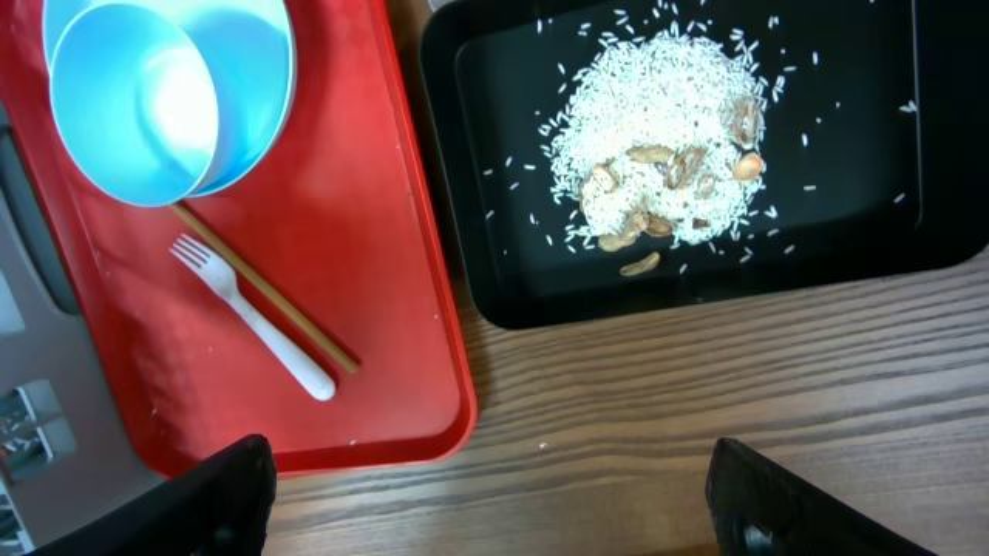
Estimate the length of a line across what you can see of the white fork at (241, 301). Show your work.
Real size ~ 16.3 cm
Edge pixels: (179, 237), (332, 394)
Size in pixels = sqrt((332 - 179)**2 + (394 - 237)**2) = 219 px
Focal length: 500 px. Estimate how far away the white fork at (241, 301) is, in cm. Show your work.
Depth = focal length * real size / size in pixels = 500 * 16.3 / 219 = 37.2 cm
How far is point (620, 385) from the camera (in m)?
0.337
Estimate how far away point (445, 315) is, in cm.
34.1
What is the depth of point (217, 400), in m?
0.399
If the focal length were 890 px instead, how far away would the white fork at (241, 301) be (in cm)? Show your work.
Depth = focal length * real size / size in pixels = 890 * 16.3 / 219 = 66.2 cm
